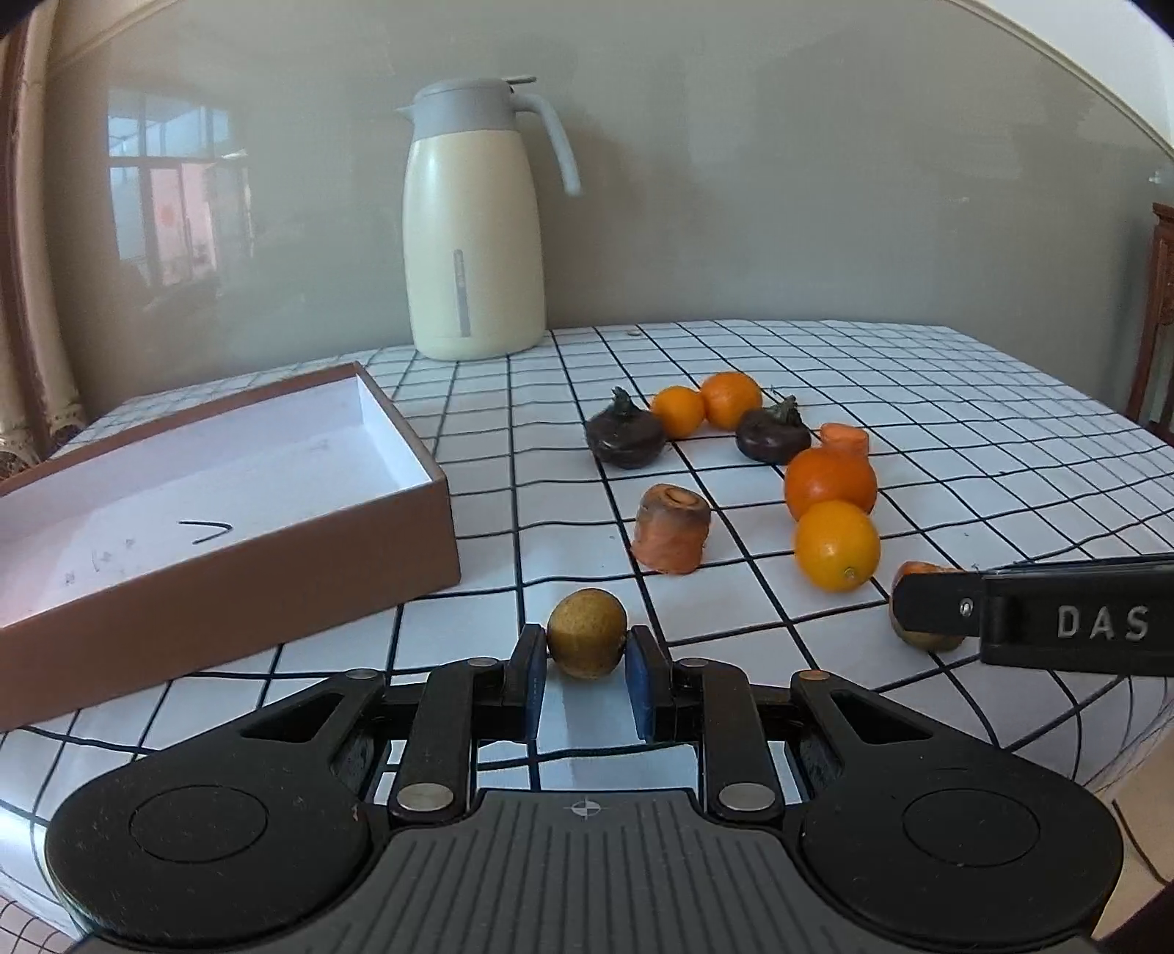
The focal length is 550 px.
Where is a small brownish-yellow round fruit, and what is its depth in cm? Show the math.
Location: (588, 633)
Edge pixels: (577, 679), (595, 588)
Size in pixels = √((595 - 577)² + (679 - 588)²) = 93 px
True size ≈ 2.6 cm
Depth = focal length · true size / size in pixels = 550 · 2.6 / 93 = 15.4 cm
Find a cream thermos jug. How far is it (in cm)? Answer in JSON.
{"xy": [474, 228], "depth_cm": 42.8}
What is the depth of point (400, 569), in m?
0.20
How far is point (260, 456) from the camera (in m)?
0.32
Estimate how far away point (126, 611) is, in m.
0.14
